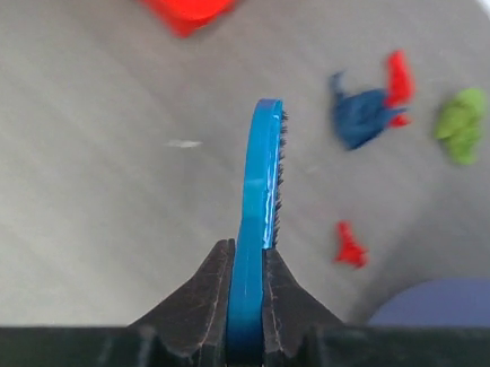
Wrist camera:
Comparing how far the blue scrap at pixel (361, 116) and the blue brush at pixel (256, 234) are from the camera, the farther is the blue scrap.
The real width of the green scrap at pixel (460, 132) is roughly 0.04 m.
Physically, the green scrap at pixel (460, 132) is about 0.07 m in length.
